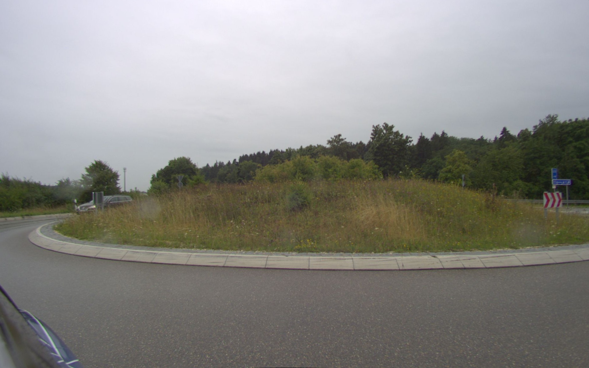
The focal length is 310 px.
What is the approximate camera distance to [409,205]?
401 inches

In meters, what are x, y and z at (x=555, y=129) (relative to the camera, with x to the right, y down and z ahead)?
(37.18, -7.28, 42.80)

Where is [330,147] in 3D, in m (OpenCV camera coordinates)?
(7.20, -6.19, 54.46)

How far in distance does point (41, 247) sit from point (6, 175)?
29.4 meters

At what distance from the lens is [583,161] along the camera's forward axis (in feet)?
135

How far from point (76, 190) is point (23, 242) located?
27.5m

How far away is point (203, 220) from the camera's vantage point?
9.38 metres

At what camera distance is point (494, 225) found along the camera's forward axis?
29.4ft

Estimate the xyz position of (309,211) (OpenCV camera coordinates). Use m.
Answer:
(0.62, 0.89, 9.73)

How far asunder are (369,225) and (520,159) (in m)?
45.0

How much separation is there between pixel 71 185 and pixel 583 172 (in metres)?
64.9

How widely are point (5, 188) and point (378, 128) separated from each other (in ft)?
149

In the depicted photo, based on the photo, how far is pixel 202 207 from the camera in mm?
10859

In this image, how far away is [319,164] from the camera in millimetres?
17871

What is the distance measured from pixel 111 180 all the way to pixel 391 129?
1473 inches

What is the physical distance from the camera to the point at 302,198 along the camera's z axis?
9912mm

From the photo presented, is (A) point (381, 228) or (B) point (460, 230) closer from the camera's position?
(A) point (381, 228)

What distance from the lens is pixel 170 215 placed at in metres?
10.8

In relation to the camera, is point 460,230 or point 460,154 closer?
point 460,230

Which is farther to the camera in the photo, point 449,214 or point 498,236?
point 449,214

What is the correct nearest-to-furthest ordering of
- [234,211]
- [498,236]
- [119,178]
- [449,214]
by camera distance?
[498,236]
[449,214]
[234,211]
[119,178]

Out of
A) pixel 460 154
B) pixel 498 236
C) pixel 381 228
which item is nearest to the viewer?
pixel 381 228

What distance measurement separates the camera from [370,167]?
16925 mm
